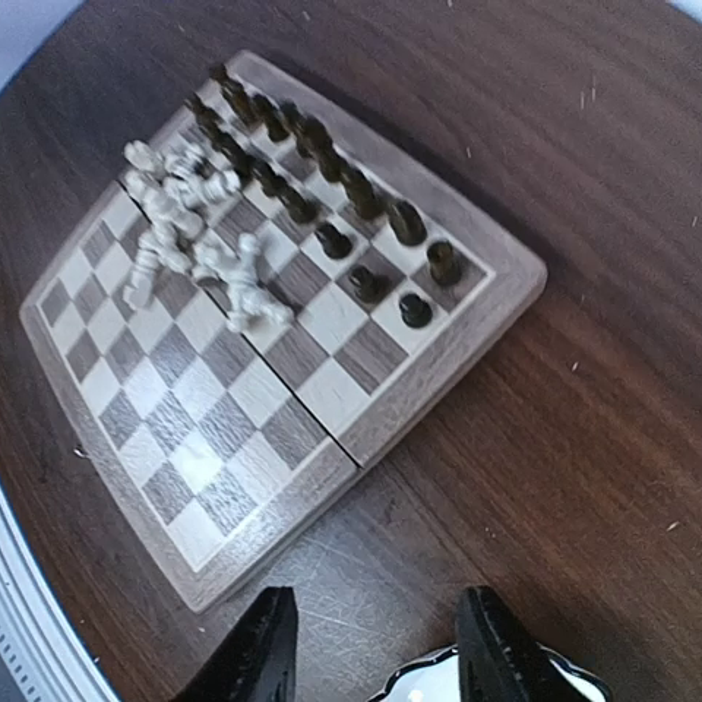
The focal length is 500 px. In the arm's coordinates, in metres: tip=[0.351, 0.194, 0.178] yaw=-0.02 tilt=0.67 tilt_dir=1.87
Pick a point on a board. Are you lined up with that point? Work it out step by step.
Board: at (223, 438)
Spot straight below the gripper: (456, 514)
Error right in the image ~ -0.128 m
Error up in the image ~ 0.043 m
Image right, in the arm's axes = (cos(yaw), sin(yaw)) = (cos(-0.02), sin(-0.02)) = (1.000, -0.020)
Image up, in the arm's axes = (-sin(yaw), cos(yaw)) = (0.020, 1.000)
Move = error right * image right + error up * image up = -0.128 * (1.000, -0.020) + 0.043 * (0.020, 1.000) = (-0.127, 0.046) m
Goal = tip + move = (0.351, 0.194) + (-0.127, 0.046) = (0.224, 0.240) m
Distance to move = sqrt((-0.127)**2 + 0.046**2) = 0.135 m
Lined up (within 0.02 m)? 0.135 >= 0.02, so no
